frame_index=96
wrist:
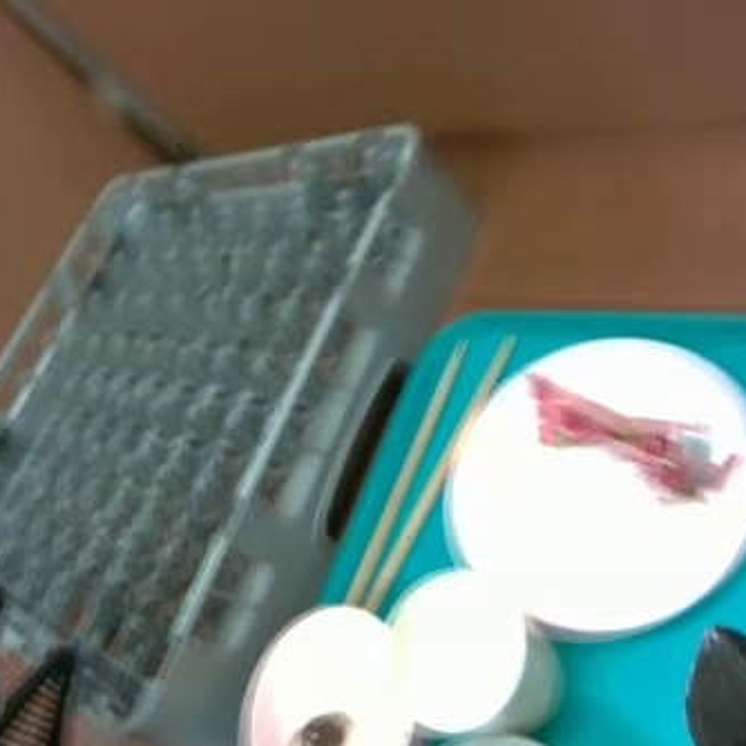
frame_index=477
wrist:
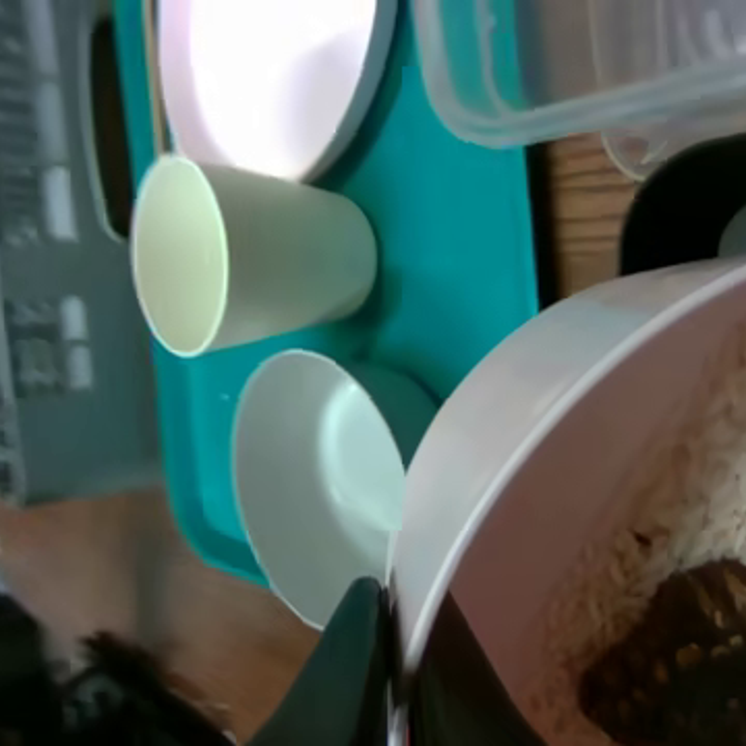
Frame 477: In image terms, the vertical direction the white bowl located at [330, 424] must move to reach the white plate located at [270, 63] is up.
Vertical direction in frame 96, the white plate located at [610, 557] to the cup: down.
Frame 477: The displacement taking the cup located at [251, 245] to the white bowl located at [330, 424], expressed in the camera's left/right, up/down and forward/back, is 2.0cm right, 7.1cm down and 8.4cm forward.
